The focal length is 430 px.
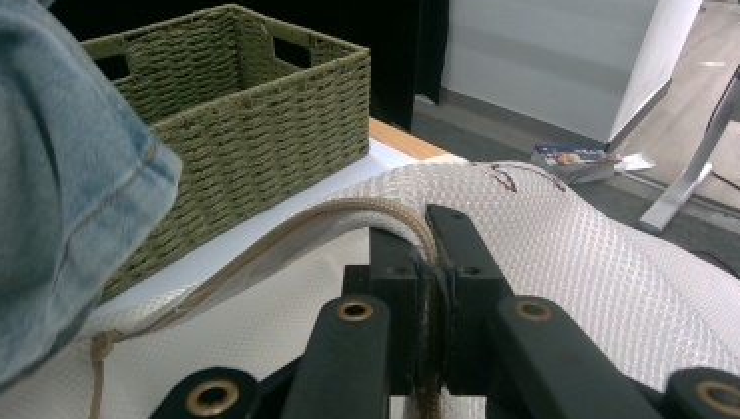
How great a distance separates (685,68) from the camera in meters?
2.133

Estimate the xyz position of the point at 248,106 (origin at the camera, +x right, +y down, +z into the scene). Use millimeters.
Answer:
(-98, -83, 352)

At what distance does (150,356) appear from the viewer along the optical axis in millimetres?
265

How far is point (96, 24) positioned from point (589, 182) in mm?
1422

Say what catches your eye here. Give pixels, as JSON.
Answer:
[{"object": "bag", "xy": [577, 248]}]

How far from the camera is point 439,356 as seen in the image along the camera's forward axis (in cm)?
8.3

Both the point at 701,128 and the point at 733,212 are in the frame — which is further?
the point at 701,128

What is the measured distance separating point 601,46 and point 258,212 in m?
1.412

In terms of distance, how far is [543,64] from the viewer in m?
1.549

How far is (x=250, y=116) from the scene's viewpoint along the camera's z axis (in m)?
0.358

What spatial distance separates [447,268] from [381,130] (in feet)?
1.552

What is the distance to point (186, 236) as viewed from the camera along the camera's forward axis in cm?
36.3

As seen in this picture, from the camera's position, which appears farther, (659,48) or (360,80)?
(659,48)

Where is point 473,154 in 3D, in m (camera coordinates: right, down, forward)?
(0.390, -0.205, 1.625)

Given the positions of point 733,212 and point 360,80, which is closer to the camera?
point 360,80

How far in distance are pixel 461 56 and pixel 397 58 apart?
562 millimetres

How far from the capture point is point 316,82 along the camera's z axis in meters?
0.387

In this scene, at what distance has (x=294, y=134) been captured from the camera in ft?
1.303
